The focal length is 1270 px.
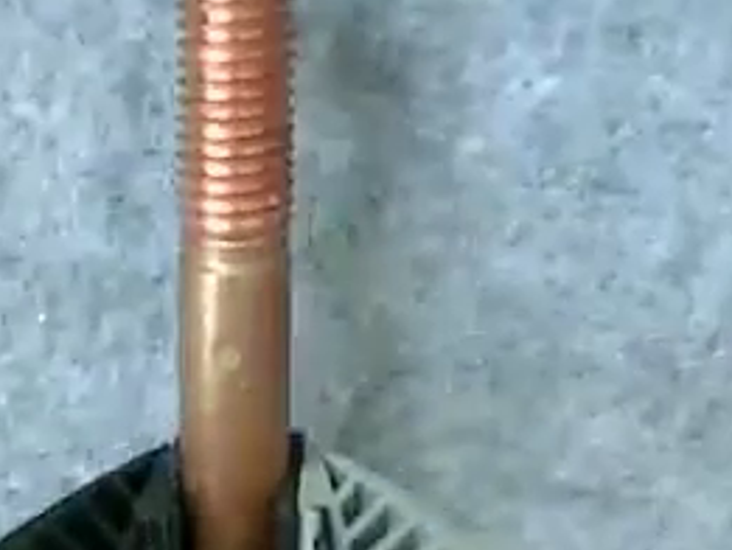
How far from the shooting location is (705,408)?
135 millimetres

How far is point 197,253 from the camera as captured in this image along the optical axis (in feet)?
0.35

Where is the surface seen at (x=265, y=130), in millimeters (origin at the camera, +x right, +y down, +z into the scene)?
(-8, -12, 103)

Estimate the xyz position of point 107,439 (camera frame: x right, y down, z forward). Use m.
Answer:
(-0.027, 0.017, 0.130)

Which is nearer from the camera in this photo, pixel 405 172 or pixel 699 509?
pixel 405 172

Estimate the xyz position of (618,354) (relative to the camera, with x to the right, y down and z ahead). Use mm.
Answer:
(25, 8, 131)

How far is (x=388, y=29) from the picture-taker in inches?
4.48

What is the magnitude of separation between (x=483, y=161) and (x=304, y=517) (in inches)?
1.45

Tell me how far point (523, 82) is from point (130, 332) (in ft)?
0.15

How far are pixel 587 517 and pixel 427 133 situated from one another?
0.158 feet

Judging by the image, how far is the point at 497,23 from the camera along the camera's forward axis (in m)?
0.11

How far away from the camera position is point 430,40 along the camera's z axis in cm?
11.5

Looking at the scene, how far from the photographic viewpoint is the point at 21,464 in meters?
0.13

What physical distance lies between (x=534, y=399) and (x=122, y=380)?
0.04m

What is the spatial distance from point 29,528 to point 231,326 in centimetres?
2.5

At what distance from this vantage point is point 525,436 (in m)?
0.13

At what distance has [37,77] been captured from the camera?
0.367ft

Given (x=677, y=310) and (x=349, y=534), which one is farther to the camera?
(x=677, y=310)

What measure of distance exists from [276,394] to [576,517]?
45 mm

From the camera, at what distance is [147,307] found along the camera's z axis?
12.3 cm
